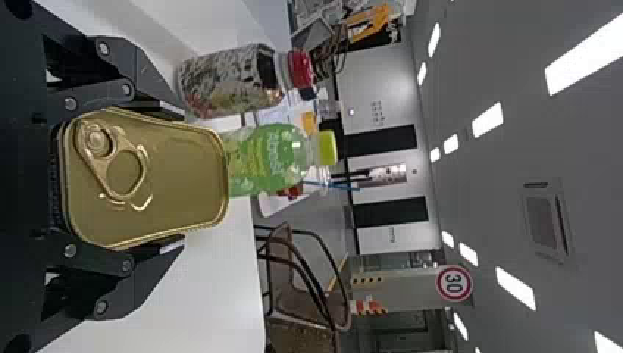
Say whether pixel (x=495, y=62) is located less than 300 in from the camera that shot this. Yes
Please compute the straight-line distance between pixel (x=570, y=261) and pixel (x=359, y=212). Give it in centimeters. 581.5 cm
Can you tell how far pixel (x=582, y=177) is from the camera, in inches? 105.0 in
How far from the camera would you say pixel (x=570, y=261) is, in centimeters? 295.2 cm
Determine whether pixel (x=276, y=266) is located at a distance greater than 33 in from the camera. Yes
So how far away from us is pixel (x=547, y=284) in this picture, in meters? 3.406 m
